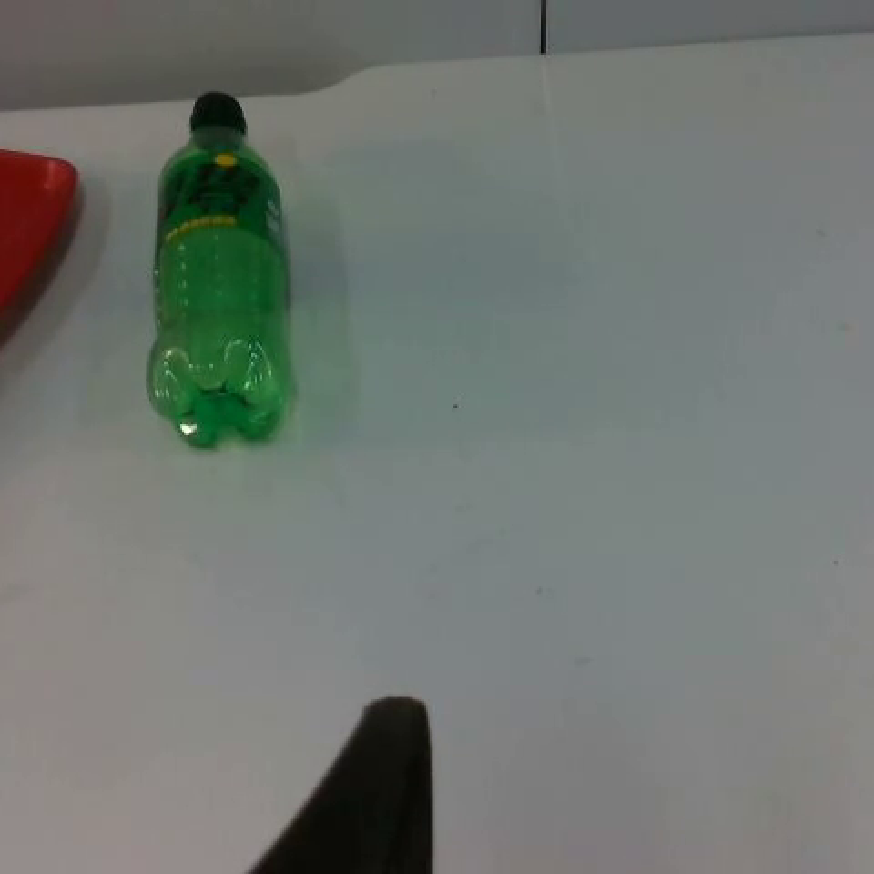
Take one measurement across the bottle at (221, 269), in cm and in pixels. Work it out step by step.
Real size ≈ 6.1 cm
Edges: (155, 269), (286, 269)
Size in pixels = 286 - 155 = 131 px
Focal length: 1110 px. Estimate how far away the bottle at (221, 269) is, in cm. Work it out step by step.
Distance from the camera = focal length * real size / size in pixels = 1110 * 6.1 / 131 = 51.7 cm
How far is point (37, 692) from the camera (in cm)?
43.8
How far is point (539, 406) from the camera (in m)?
0.526
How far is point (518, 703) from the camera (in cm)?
42.5
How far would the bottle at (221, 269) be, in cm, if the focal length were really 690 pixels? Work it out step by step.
Distance from the camera = focal length * real size / size in pixels = 690 * 6.1 / 131 = 32.1 cm
